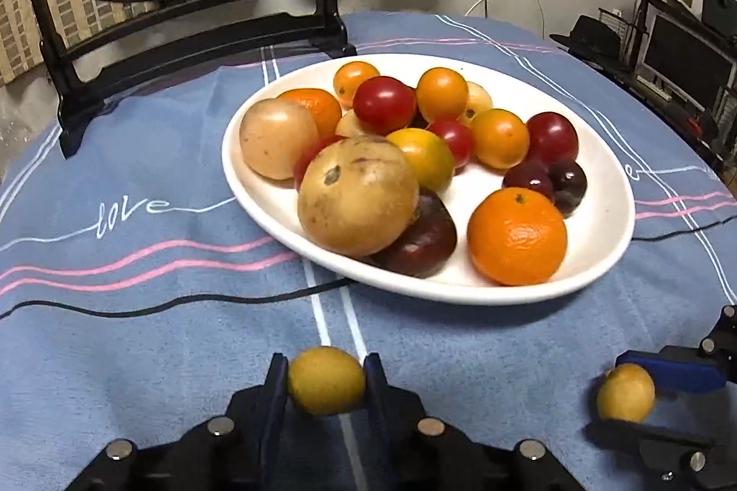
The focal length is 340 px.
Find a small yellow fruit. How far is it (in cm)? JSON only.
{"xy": [327, 379], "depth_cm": 10.6}
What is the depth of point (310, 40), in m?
0.352
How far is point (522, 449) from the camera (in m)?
0.064
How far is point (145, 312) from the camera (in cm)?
14.7
